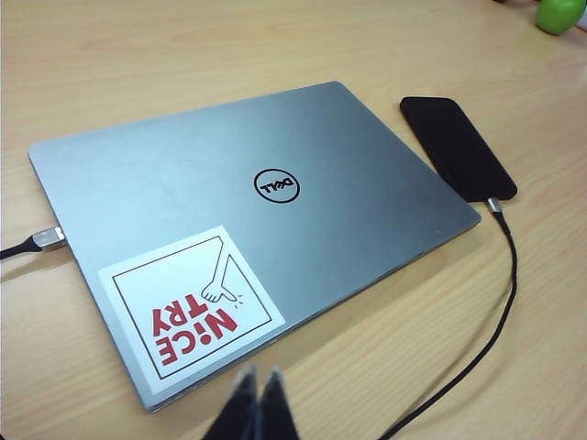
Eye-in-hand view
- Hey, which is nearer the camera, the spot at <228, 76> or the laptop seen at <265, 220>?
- It looks like the laptop seen at <265, 220> is nearer.
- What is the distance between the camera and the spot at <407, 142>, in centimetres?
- The depth is 47.6 centimetres.
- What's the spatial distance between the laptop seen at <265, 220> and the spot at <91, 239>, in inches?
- I get 4.9 inches.
